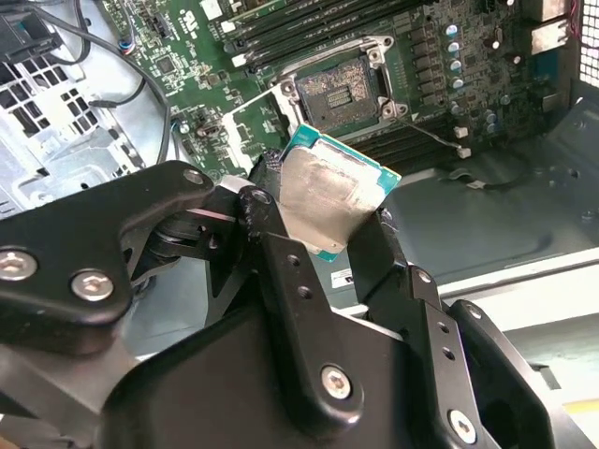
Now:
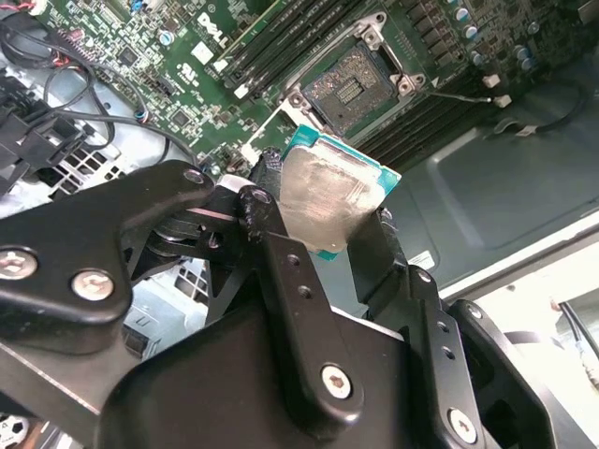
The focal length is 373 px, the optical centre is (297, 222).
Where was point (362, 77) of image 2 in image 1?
[354, 88]
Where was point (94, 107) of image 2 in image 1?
[74, 17]
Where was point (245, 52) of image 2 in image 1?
[255, 24]
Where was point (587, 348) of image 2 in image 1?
hidden
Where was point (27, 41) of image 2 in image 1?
out of view
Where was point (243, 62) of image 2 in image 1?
[249, 33]
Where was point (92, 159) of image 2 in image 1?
[51, 72]
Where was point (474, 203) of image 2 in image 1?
[418, 233]
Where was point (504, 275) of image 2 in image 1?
hidden
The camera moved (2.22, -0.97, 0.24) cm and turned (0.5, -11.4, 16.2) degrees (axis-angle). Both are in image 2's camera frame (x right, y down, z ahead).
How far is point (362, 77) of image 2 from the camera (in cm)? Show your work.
In image 1: (354, 88)
Lens distortion: small
Without the rotation = (354, 88) rotated by (-0.5, 11.4, -16.2) degrees = (390, 65)
Shift in x = 390 - 362 = 28 px
Pixels from centre = 390 - 297 = 93 px
Depth = (focal length × move right - pixels from centre × move ahead) / shift = (373 × 2.22 - 93 × 0.24) / 28 = (828.06 - 22.32) / 28 = 805.74 / 28 = 28.8 cm
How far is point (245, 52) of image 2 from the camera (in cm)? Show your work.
In image 1: (255, 24)
Lens distortion: small
Without the rotation = (255, 24) rotated by (-0.5, 11.4, -16.2) degrees = (276, 40)
Shift in x = 276 - 245 = 31 px
Pixels from centre = 276 - 297 = -21 px
Depth = (focal length × move right - pixels from centre × move ahead) / shift = (373 × 2.22 - (-21) × 0.24) / 31 = (828.06 - (-5.04)) / 31 = 833.1 / 31 = 26.9 cm
